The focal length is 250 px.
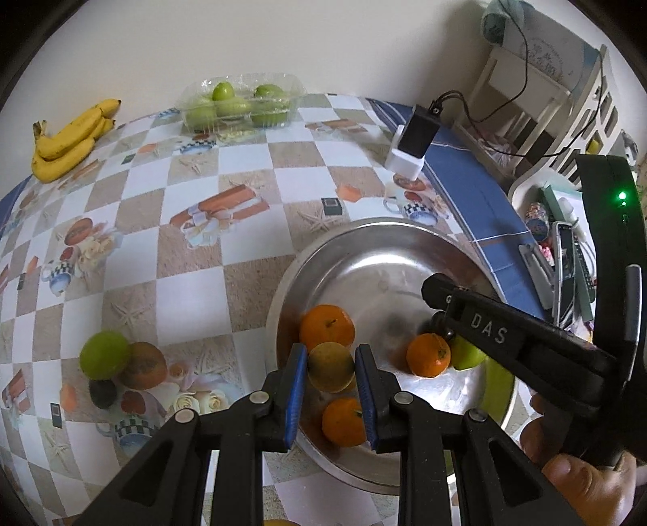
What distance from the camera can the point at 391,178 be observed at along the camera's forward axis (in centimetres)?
30.9

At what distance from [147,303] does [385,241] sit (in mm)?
229

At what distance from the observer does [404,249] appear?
239 mm

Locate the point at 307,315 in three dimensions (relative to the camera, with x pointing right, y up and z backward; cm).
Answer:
(-1.4, -2.2, -17.7)

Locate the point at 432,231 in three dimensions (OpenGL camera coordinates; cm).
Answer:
(10.6, 5.4, -23.2)

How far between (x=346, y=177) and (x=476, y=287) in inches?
7.88

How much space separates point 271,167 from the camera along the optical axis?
10.71 inches

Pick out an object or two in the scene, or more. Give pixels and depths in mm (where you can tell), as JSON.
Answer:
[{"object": "yellowish-green citrus fruit", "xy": [330, 367], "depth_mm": 116}, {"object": "green apple", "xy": [465, 356], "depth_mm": 186}, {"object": "green fruit", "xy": [104, 355]}, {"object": "small dark fruit", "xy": [102, 393]}, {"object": "brownish fruit", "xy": [142, 365], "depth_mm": 156}, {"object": "steel bowl", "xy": [364, 243], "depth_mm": 223}]

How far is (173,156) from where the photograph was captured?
10.09 inches

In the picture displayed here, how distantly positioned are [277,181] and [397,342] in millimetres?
214

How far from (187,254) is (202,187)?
0.09 metres

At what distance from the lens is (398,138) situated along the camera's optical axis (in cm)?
31.3

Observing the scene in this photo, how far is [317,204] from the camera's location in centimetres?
25.8

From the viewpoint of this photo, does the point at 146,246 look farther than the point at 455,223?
No

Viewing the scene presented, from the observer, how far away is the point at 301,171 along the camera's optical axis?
27.8 centimetres

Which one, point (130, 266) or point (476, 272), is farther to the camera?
point (476, 272)

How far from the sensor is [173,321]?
17.8cm

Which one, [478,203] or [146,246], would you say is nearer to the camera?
[146,246]
